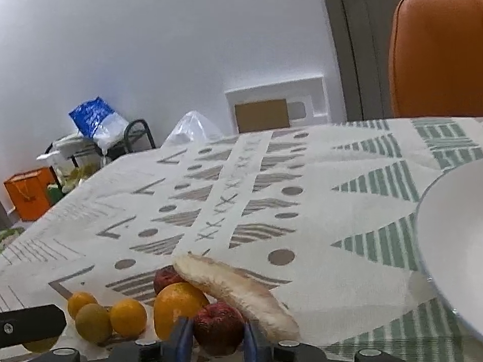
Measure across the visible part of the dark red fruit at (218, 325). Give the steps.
True size ≈ 2.0 cm
Edge pixels: (218, 302), (218, 357)
Size in the image = 357 - 302 = 55 px
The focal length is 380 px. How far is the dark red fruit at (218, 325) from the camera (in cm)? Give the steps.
Distance from the camera = focal length × true size / size in the image = 380 × 2.0 / 55 = 13.8 cm
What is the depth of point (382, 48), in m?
1.329
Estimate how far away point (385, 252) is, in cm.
23.4
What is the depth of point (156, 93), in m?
1.786
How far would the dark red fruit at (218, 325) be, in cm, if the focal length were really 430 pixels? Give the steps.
Distance from the camera = focal length × true size / size in the image = 430 × 2.0 / 55 = 15.6 cm
